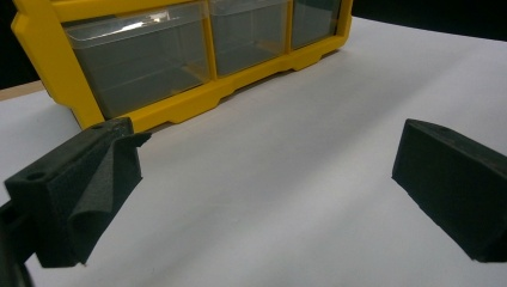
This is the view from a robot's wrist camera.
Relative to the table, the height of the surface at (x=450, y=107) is 0.000 m.
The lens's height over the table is 0.149 m.
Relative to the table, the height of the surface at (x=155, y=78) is 0.049 m.
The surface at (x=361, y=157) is 0.000 m above the table.
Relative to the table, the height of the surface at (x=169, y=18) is 0.097 m.
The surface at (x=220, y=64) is 0.041 m above the table.
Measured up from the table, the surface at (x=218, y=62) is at 0.044 m.
